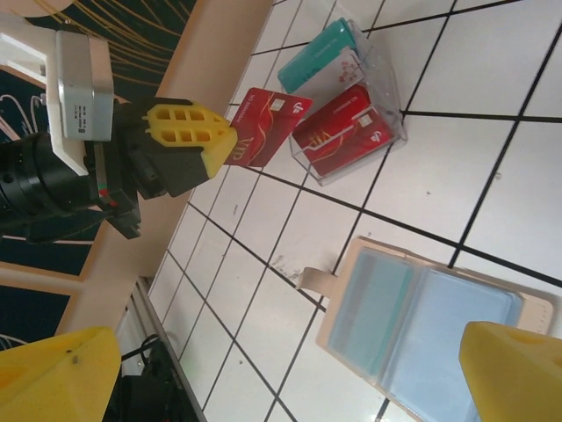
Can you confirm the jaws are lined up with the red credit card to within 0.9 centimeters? no
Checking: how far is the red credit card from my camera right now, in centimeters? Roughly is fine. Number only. 27
